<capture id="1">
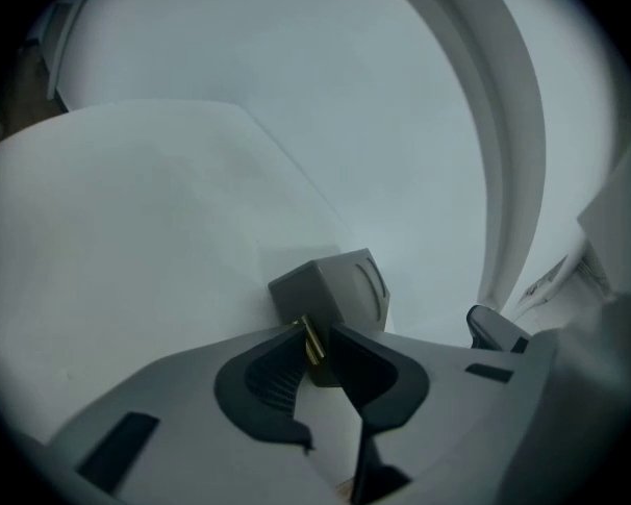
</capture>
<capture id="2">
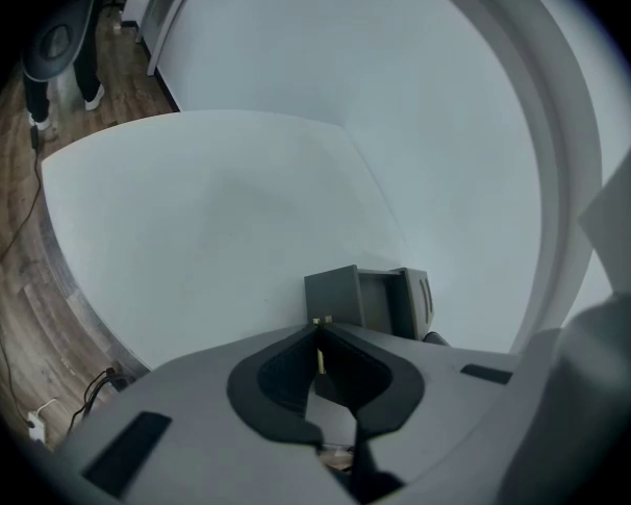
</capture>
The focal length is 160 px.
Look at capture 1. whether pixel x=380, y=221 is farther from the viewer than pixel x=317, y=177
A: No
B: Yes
B
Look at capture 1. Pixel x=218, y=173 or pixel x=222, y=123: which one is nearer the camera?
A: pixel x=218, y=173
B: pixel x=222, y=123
A
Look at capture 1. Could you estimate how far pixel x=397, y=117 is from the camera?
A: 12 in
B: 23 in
A
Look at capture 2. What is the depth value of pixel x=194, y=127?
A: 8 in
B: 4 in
B
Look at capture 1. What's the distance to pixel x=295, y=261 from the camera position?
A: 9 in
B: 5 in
A
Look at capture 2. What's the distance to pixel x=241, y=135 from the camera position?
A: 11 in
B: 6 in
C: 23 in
B
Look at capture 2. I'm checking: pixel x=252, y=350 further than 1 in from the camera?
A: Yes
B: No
A
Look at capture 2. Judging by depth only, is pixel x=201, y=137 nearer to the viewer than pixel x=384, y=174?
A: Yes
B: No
A
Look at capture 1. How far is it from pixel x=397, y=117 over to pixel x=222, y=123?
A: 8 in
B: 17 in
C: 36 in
B
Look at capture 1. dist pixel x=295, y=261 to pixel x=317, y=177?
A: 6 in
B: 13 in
B
